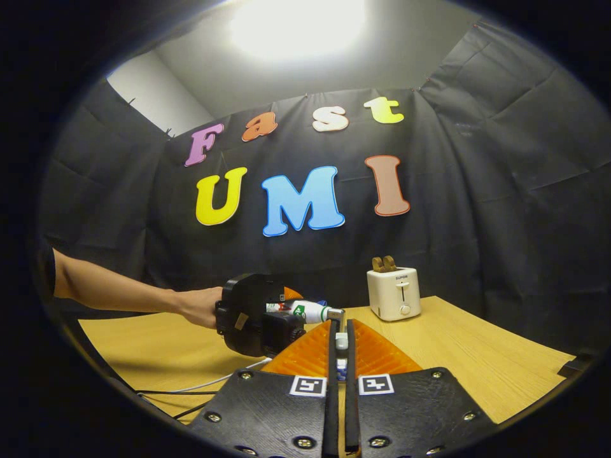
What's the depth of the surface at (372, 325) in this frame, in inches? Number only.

19.2

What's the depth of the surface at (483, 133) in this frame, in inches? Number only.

20.5

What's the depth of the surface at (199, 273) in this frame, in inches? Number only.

35.6

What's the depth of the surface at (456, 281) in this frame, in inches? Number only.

23.7

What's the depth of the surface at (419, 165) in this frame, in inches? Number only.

30.2

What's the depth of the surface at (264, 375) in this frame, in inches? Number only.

2.5

